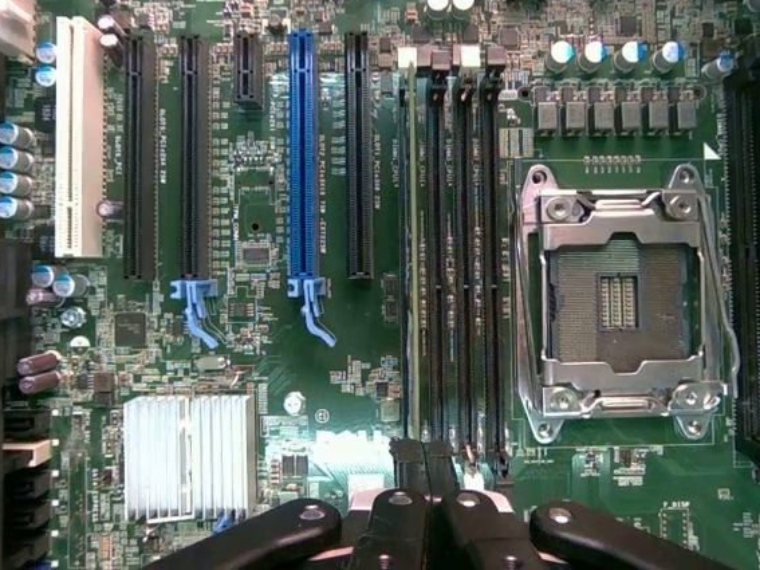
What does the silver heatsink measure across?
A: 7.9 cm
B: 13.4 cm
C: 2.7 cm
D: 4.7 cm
D

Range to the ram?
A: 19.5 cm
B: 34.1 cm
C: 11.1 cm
A

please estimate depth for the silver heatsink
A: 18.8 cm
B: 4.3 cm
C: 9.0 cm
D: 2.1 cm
A

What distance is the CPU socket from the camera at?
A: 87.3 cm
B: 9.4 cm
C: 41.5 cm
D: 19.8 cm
D

